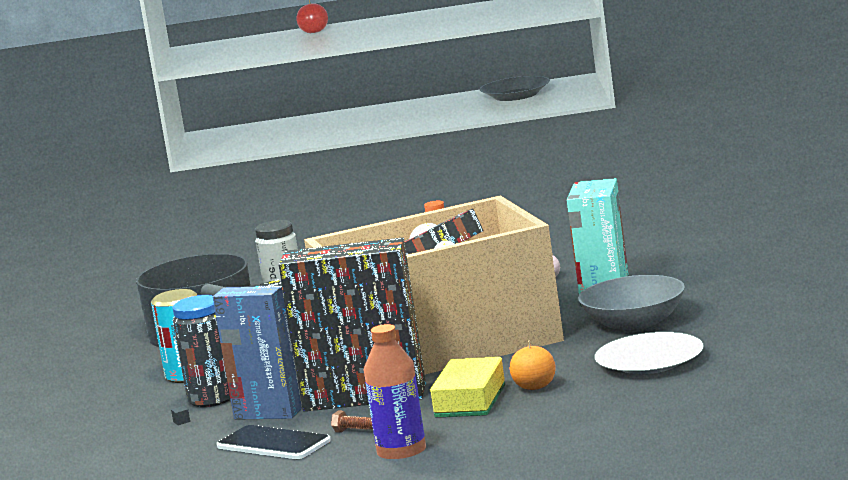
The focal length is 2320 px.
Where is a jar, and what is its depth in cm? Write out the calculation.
Pixel: (200, 351)
Opposite edges: (190, 297), (209, 406)
Size in pixels = √((209 − 190)² + (406 − 297)²) = 111 px
Physical size ≈ 15.1 cm
Distance from the camera = focal length × physical size ÷ size in pixels = 2320 × 15.1 ÷ 111 = 315.6 cm
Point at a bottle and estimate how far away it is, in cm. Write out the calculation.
Pixel: (393, 397)
Opposite edges: (382, 325), (402, 457)
Size in pixels = √((402 − 382)² + (457 − 325)²) = 134 px
Physical size ≈ 17.0 cm
Distance from the camera = focal length × physical size ÷ size in pixels = 2320 × 17.0 ÷ 134 = 294.3 cm
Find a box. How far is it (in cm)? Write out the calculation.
Pixel: (257, 352)
Opposite edges: (246, 287), (268, 418)
Size in pixels = √((268 − 246)² + (418 − 287)²) = 133 px
Physical size ≈ 18.2 cm
Distance from the camera = focal length × physical size ÷ size in pixels = 2320 × 18.2 ÷ 133 = 317.5 cm
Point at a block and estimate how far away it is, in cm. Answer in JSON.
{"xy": [180, 415], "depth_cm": 313.5}
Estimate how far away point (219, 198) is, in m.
4.302
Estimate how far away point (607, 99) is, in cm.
459.2
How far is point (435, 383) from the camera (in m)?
3.030
